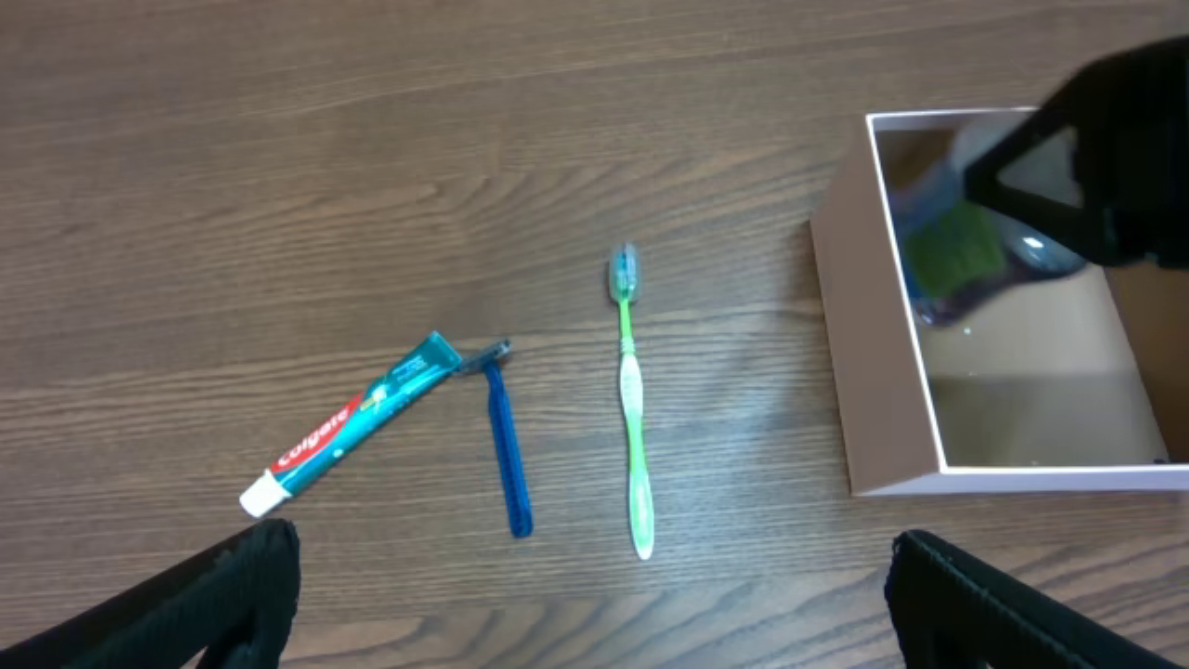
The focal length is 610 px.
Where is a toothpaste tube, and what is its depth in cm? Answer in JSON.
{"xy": [353, 428], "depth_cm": 35.4}
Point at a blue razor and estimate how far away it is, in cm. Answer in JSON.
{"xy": [506, 456], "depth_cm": 35.7}
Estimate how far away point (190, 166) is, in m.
0.446
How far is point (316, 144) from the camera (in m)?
0.448
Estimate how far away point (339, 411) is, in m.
0.374
